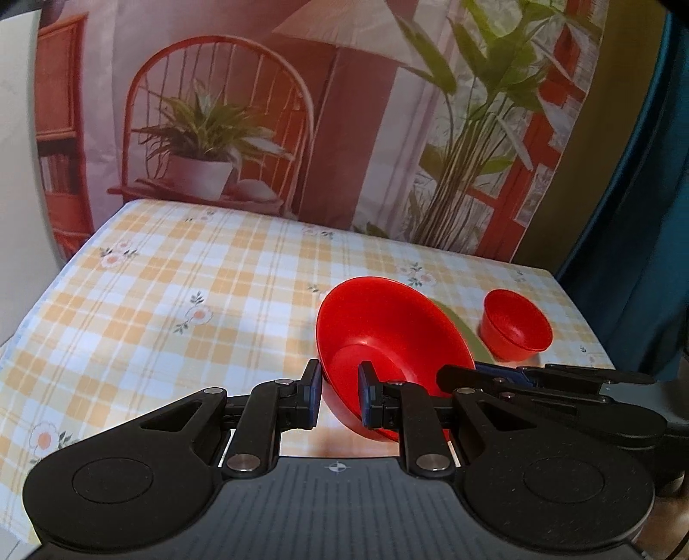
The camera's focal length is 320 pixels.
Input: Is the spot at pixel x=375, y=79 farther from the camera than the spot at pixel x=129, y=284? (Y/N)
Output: Y
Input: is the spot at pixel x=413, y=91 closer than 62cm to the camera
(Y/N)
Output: Y
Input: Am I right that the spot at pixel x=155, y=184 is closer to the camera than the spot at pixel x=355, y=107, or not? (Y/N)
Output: N
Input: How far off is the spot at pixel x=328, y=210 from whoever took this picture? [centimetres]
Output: It's about 61.0cm away.
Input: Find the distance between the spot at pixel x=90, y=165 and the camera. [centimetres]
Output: Depth: 54.1cm.
